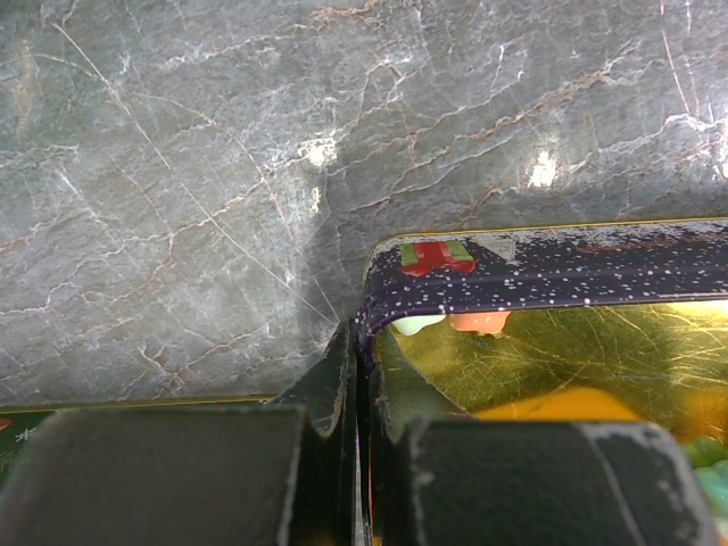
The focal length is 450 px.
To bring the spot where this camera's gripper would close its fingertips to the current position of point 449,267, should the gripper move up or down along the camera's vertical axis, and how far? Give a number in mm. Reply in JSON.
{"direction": "up", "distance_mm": 20}

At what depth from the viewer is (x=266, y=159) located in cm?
13.7

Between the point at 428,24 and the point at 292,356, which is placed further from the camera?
the point at 292,356

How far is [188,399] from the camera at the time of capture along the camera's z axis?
6.76 inches

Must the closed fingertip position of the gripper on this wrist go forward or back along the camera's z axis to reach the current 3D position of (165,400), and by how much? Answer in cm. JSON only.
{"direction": "forward", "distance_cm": 2.3}

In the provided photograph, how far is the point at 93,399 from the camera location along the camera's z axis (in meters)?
0.173

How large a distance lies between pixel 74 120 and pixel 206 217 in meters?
0.048

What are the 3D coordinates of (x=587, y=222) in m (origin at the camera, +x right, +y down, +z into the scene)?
(0.069, -0.017, 0.141)

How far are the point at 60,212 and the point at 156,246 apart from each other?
1.27 inches

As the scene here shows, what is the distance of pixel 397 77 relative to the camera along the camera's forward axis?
0.417 feet

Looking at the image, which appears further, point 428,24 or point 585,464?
point 428,24

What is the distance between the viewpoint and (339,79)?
128 mm

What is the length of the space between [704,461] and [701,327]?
6.3 cm

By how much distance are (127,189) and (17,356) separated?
85mm

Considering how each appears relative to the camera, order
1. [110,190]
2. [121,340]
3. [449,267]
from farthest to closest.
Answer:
1. [121,340]
2. [110,190]
3. [449,267]

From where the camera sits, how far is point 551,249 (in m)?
0.119

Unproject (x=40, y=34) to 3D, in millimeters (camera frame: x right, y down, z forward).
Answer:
(-94, -68, 126)

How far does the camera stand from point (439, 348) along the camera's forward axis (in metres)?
0.158

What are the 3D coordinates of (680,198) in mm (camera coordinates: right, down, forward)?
(96, -24, 137)

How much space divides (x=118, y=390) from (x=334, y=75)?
0.464 ft

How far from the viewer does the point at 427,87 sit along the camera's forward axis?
0.128m

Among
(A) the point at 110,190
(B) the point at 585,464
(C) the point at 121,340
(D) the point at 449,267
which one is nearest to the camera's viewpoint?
(B) the point at 585,464

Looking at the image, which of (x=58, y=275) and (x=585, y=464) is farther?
(x=58, y=275)

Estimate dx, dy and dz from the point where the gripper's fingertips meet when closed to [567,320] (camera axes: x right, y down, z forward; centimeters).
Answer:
(7.1, -0.3, 0.7)

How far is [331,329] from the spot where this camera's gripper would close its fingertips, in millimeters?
15

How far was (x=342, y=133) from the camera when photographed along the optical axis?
5.25 inches

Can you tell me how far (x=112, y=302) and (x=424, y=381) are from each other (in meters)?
0.121
